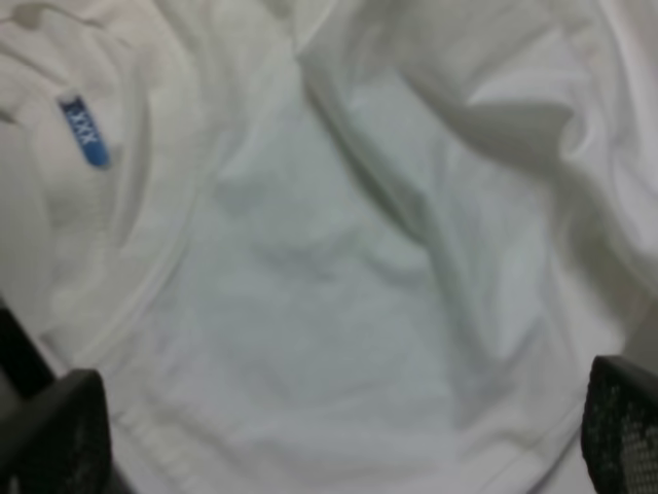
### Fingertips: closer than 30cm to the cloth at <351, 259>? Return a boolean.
True

